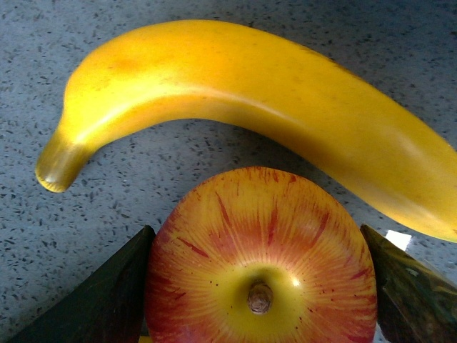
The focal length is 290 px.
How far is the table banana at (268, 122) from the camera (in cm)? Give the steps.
Real size ≈ 15.8 cm
Opposite edges: (64, 97), (449, 145)
Apparent size = √((449 - 64)² + (145 - 97)²) = 388 px
Distance from the camera = focal length × real size / apparent size = 290 × 15.8 / 388 = 11.8 cm
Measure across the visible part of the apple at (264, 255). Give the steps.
Real size ≈ 6.0 cm
Opposite edges: (150, 255), (369, 255)
Apparent size = 369 - 150 = 219 px
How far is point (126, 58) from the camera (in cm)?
11.3
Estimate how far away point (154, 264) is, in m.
0.08
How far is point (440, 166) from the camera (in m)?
0.11
